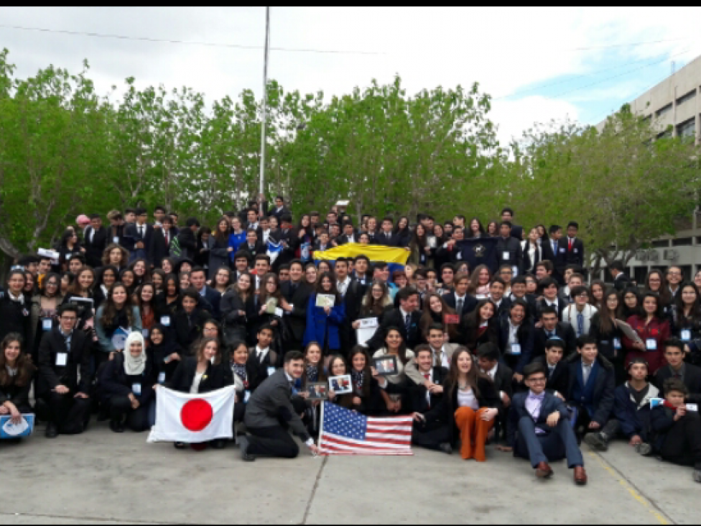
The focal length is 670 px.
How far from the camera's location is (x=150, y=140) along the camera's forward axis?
90.7 ft

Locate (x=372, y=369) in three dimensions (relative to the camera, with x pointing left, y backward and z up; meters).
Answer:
(-0.27, -8.27, -1.32)

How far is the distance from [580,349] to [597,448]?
3.82 feet

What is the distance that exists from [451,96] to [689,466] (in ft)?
73.4

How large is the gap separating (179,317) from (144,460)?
2.26 metres

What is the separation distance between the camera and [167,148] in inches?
1081

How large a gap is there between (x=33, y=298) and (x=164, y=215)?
3.98 meters

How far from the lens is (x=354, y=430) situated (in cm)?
757

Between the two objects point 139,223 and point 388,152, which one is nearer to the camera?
point 139,223

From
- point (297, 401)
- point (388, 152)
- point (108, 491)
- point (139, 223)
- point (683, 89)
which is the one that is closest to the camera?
point (108, 491)

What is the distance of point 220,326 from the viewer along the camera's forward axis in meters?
8.63

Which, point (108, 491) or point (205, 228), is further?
point (205, 228)

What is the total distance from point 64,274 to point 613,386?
297 inches

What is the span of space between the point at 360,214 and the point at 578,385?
20175 millimetres

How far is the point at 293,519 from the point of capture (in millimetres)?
5301

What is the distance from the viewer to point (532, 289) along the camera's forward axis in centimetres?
957

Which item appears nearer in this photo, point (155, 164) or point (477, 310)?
point (477, 310)

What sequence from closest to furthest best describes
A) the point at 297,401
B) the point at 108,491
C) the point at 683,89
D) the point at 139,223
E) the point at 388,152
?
the point at 108,491 < the point at 297,401 < the point at 139,223 < the point at 388,152 < the point at 683,89

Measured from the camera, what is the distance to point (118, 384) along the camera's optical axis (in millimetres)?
8275

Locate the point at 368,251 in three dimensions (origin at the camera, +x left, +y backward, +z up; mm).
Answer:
(-330, -12673, 224)

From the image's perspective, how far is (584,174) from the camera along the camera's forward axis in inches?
1346

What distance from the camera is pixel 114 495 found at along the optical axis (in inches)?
228

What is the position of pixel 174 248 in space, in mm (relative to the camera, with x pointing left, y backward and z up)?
(3324, -12611, 279)
